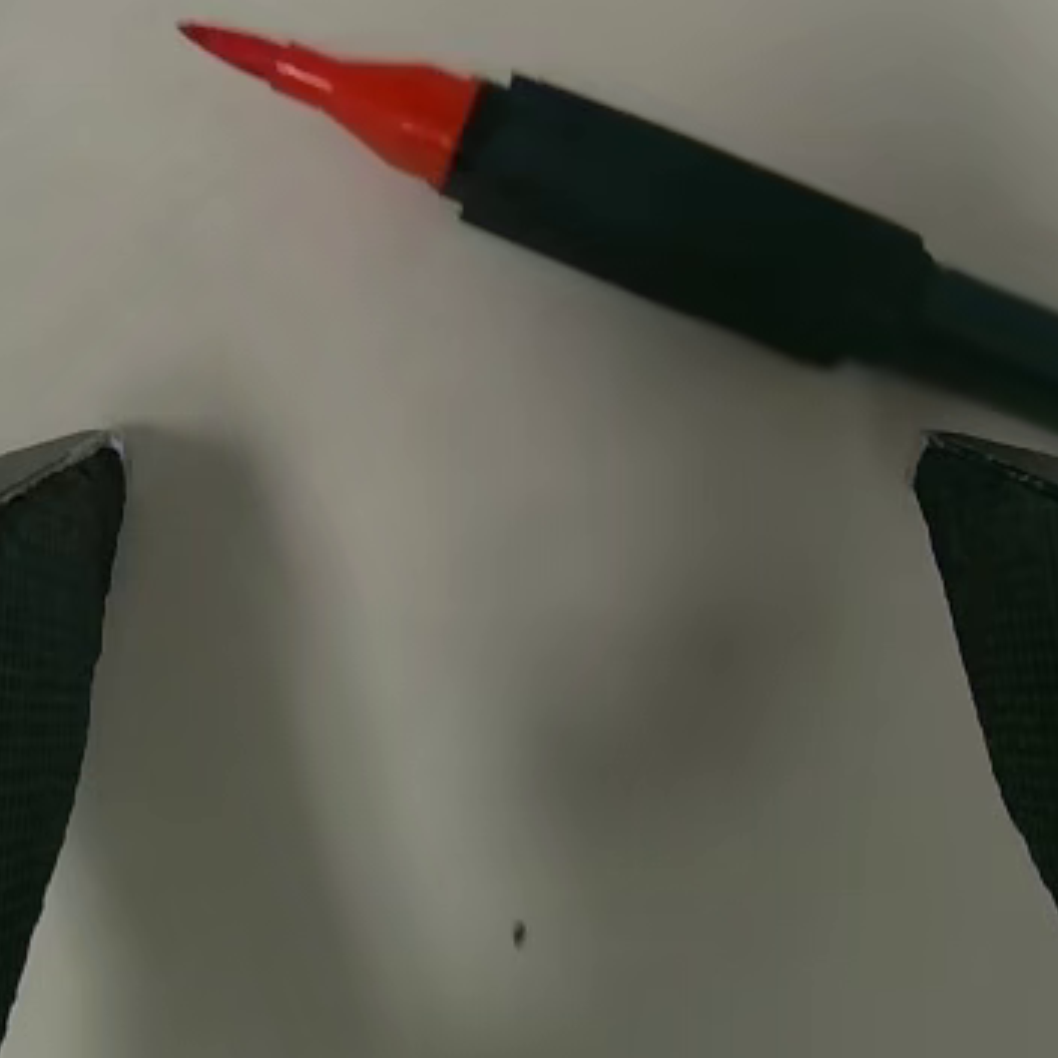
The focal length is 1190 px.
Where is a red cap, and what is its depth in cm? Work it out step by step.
Location: (404, 109)
Endpoints: (181, 26), (461, 134)
Size in the image = √((461 - 181)² + (134 - 26)²) = 300 px
Physical size ≈ 2.9 cm
Depth = focal length · physical size / size in the image = 1190 · 2.9 / 300 = 11.5 cm
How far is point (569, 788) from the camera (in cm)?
9.8
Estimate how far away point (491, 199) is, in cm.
11.0
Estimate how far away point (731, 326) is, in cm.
11.1
